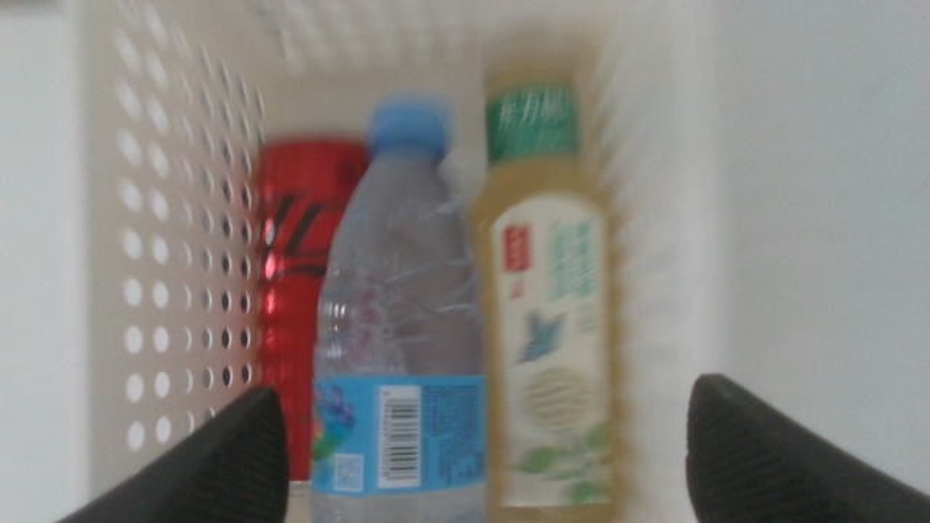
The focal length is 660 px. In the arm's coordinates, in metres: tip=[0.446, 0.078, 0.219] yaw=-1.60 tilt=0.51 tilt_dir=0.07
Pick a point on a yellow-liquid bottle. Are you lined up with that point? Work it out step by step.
Yellow-liquid bottle: at (550, 334)
Spot straight below the gripper: (503, 383)
Error right in the picture ≈ 0.017 m
Error up in the picture ≈ 0.018 m
Picture right, in the arm's axes = (cos(yaw), sin(yaw)) = (cos(-1.60), sin(-1.60)) = (-0.029, -1.000)
Picture up, in the arm's axes = (-sin(yaw), cos(yaw)) = (1.000, -0.029)
Move = error right · picture right + error up · picture up = 0.017 · (-0.029, -1.000) + 0.018 · (1.000, -0.029) = (0.018, -0.018) m
Goal = tip + move = (0.446, 0.078) + (0.018, -0.018) = (0.464, 0.060) m
Distance to move = √(0.018² + (-0.018)²) = 0.025 m
Lined up (within 0.02 m)? 0.025 ≥ 0.02, so no
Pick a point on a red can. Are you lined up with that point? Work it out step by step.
Red can: at (298, 320)
Spot straight below the gripper: (503, 383)
Error right in the picture ≈ -0.089 m
Error up in the picture ≈ 0.029 m
Picture right, in the arm's axes = (cos(yaw), sin(yaw)) = (cos(-1.60), sin(-1.60)) = (-0.029, -1.000)
Picture up, in the arm's axes = (-sin(yaw), cos(yaw)) = (1.000, -0.029)
Move = error right · picture right + error up · picture up = -0.089 · (-0.029, -1.000) + 0.029 · (1.000, -0.029) = (0.032, 0.088) m
Goal = tip + move = (0.446, 0.078) + (0.032, 0.088) = (0.478, 0.166) m
Distance to move = √(0.032² + 0.088²) = 0.094 m
Lined up (within 0.02 m)? 0.094 ≥ 0.02, so no
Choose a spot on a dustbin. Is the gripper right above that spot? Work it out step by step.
Dustbin: at (173, 262)
Spot straight below the gripper: (503, 383)
Error right in the picture ≈ -0.123 m
Error up in the picture ≈ 0.051 m
Picture right, in the arm's axes = (cos(yaw), sin(yaw)) = (cos(-1.60), sin(-1.60)) = (-0.029, -1.000)
Picture up, in the arm's axes = (-sin(yaw), cos(yaw)) = (1.000, -0.029)
Move = error right · picture right + error up · picture up = -0.123 · (-0.029, -1.000) + 0.051 · (1.000, -0.029) = (0.055, 0.122) m
Goal = tip + move = (0.446, 0.078) + (0.055, 0.122) = (0.501, 0.200) m
Distance to move = √(0.055² + 0.122²) = 0.134 m
Lined up (within 0.02 m)? 0.134 ≥ 0.02, so no
